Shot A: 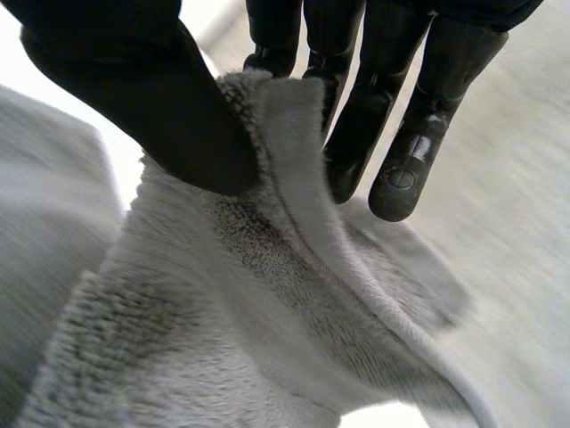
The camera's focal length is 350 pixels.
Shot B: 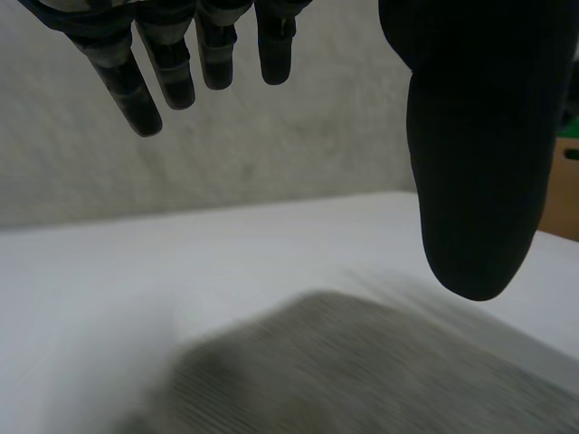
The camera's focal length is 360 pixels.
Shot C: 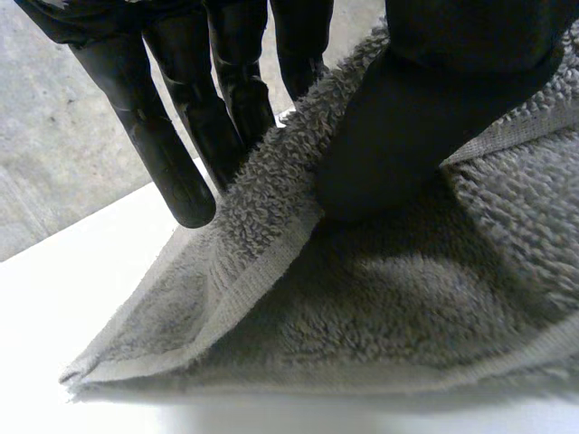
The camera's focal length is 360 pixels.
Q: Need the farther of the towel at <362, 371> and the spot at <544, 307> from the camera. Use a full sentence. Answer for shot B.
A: Of the two, the towel at <362, 371> and the spot at <544, 307>, the farther is the spot at <544, 307>.
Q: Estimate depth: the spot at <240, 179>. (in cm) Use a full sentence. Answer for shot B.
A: The photo places the spot at <240, 179> at a depth of 71.2 cm.
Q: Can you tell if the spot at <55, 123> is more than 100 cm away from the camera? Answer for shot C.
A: no
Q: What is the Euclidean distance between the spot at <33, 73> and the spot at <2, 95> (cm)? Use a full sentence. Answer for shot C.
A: Measured in 3D, the distance from the spot at <33, 73> to the spot at <2, 95> is 5.5 cm.
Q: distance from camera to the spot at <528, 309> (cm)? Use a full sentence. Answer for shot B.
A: Along the camera's viewing axis, the spot at <528, 309> is 37.4 cm out.
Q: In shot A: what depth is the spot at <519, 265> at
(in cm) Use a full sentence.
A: The range from the camera to the spot at <519, 265> is 49.2 cm.
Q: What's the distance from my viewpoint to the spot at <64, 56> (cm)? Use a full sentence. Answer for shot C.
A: Measured from the camera, the spot at <64, 56> is 54.2 cm away.
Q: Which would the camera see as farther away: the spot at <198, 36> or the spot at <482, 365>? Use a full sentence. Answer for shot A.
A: Of the spot at <198, 36> and the spot at <482, 365>, the one farther from the camera is the spot at <198, 36>.
